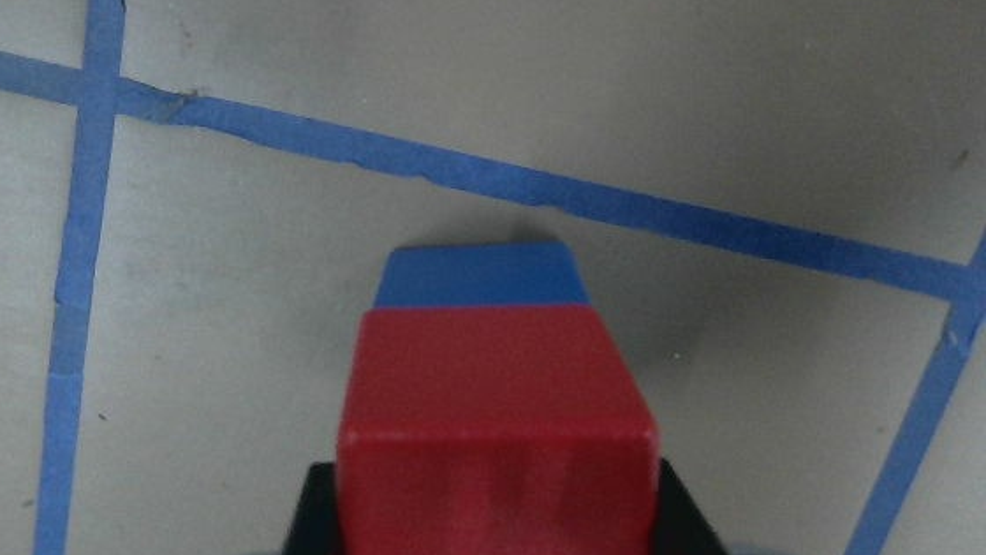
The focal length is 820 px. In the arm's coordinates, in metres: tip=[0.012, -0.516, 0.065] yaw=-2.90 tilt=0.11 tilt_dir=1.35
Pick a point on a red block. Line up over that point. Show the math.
Red block: pixel (495, 448)
Where the gripper would land: (486, 504)
Gap right in the picture ≈ 0.002 m
Gap up in the picture ≈ 0.027 m
Picture right, in the arm's axes = (cos(yaw), sin(yaw)) = (cos(-2.90), sin(-2.90)) = (-0.971, -0.239)
Picture up, in the arm's axes = (-sin(yaw), cos(yaw)) = (0.239, -0.971)
Move = gap right × picture right + gap up × picture up = 0.002 × (-0.971, -0.239) + 0.027 × (0.239, -0.971) = (0.005, -0.027) m
Goal = tip + move = (0.012, -0.516) + (0.005, -0.027) = (0.017, -0.543) m
Distance to move = √(0.005² + (-0.027)²) = 0.027 m
Already lined up (within 0.02 m)? 0.027 ≥ 0.02, so no
